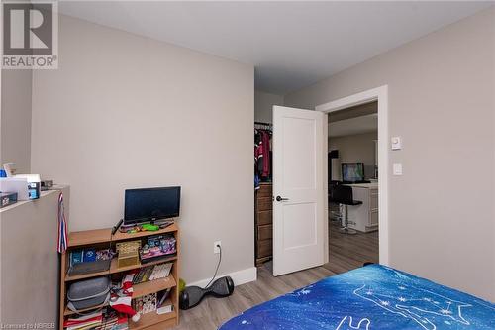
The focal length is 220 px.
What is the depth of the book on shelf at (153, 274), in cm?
179.1
